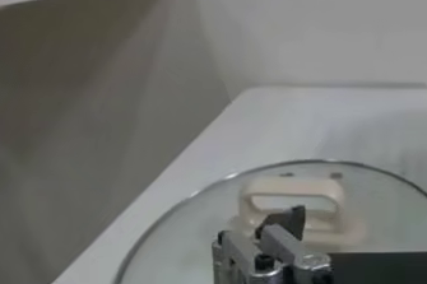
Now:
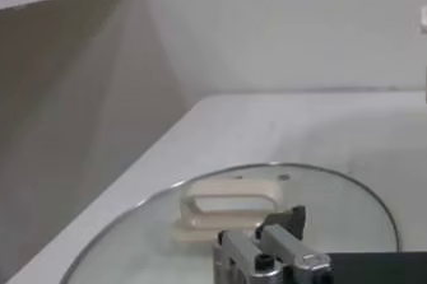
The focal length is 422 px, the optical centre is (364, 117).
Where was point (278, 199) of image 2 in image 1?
[339, 199]
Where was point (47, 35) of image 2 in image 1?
[95, 22]
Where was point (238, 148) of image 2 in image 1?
[285, 142]
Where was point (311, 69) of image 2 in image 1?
[356, 63]
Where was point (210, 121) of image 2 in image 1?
[255, 113]
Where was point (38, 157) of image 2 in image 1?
[83, 142]
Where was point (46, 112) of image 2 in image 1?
[92, 99]
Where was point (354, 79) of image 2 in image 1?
[400, 74]
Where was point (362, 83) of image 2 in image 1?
[408, 78]
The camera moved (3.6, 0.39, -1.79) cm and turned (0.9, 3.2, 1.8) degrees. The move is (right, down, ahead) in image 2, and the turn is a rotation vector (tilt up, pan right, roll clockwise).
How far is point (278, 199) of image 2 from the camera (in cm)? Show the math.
Same point in image 1: (339, 199)
Lens distortion: small
Corrected for the turn = (339, 199) rotated by (-0.9, -3.2, -1.8) degrees = (318, 207)
Shift in x = 318 − 278 = 40 px
Pixels from centre = 318 − 364 = -46 px
Depth = (focal length × move right − pixels from centre × move ahead) ÷ shift = (422 × 3.6 − (-46) × (-1.79)) ÷ 40 = (1519.2 − 82.34) ÷ 40 = 1436.86 ÷ 40 = 35.9 cm
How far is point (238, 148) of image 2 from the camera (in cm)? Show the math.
Same point in image 1: (285, 142)
Lens distortion: small
Corrected for the turn = (285, 142) rotated by (-0.9, -3.2, -1.8) degrees = (261, 152)
Shift in x = 261 − 238 = 23 px
Pixels from centre = 261 − 364 = -103 px
Depth = (focal length × move right − pixels from centre × move ahead) ÷ shift = (422 × 3.6 − (-103) × (-1.79)) ÷ 23 = (1519.2 − 184.37) ÷ 23 = 1334.83 ÷ 23 = 58.0 cm
